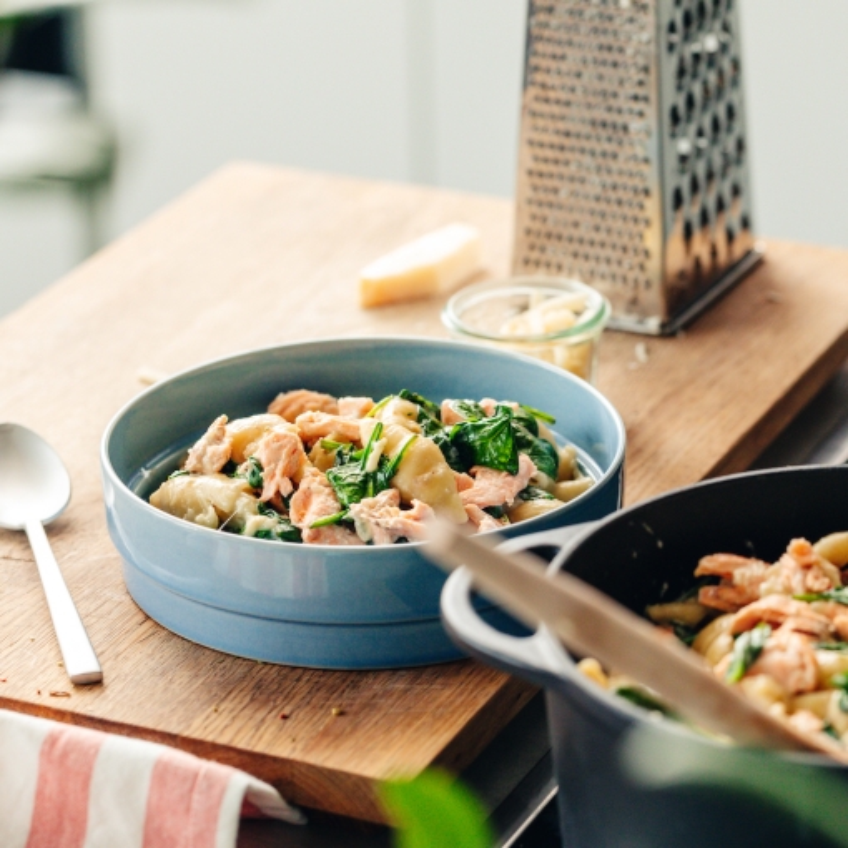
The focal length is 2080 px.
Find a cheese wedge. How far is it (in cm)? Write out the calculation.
Location: (423, 266)
Endpoints: (359, 295), (479, 241)
Span in pixels = sqrt((479 - 359)**2 + (295 - 241)**2) = 132 px
Actual span ~ 7.0 cm
Depth = focal length * actual span / span in pixels = 2080 * 7.0 / 132 = 110.3 cm
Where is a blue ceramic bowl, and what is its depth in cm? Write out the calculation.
Location: (321, 577)
Endpoints: (122, 557), (621, 423)
Span in pixels = sqrt((621 - 122)**2 + (557 - 423)**2) = 517 px
Actual span ~ 19.3 cm
Depth = focal length * actual span / span in pixels = 2080 * 19.3 / 517 = 77.6 cm
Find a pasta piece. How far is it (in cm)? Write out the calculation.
Location: (207, 499)
Endpoints: (152, 494), (256, 506)
Span in pixels = sqrt((256 - 152)**2 + (506 - 494)**2) = 105 px
Actual span ~ 4.1 cm
Depth = focal length * actual span / span in pixels = 2080 * 4.1 / 105 = 81.2 cm
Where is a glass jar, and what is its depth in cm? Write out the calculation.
Location: (534, 320)
Endpoints: (448, 305), (602, 330)
Span in pixels = sqrt((602 - 448)**2 + (330 - 305)**2) = 156 px
Actual span ~ 7.5 cm
Depth = focal length * actual span / span in pixels = 2080 * 7.5 / 156 = 100.0 cm
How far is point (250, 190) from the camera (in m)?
1.282
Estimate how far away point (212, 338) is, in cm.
106.0
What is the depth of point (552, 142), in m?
1.096
